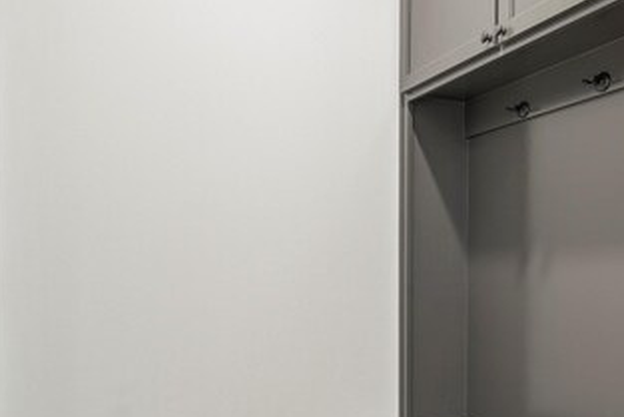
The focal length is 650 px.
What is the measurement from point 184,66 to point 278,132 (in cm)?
37

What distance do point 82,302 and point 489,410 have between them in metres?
1.46

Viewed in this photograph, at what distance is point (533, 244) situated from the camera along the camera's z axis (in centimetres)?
213

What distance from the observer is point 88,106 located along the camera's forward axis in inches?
84.0

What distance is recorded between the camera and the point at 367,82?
2.48 m

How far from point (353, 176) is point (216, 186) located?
1.69 feet

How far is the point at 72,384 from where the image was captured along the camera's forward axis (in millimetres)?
2065

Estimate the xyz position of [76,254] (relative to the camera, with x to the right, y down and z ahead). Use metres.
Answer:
(-0.72, 0.15, 2.09)

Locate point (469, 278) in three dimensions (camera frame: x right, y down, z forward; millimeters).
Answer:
(615, 272, 2479)

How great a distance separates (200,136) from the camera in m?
2.24

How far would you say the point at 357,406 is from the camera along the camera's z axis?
94.3 inches

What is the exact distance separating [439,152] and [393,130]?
0.19 meters

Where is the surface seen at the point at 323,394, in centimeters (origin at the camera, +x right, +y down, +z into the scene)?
(5, 68, 235)

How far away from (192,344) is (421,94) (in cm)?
119

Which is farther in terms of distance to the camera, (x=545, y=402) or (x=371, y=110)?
(x=371, y=110)

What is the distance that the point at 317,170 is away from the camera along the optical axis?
239 cm

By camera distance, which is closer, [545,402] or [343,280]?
[545,402]

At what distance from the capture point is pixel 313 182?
7.81ft

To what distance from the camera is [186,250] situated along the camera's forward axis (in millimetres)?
2205

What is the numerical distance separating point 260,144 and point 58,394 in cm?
103
